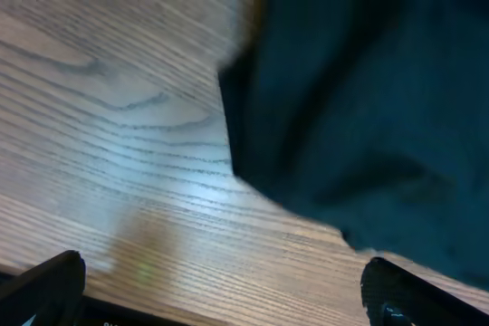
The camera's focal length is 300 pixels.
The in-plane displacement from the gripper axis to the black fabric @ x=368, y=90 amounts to 83 millimeters right and 36 millimeters up.
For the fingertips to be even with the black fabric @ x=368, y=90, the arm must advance 101 millimeters.
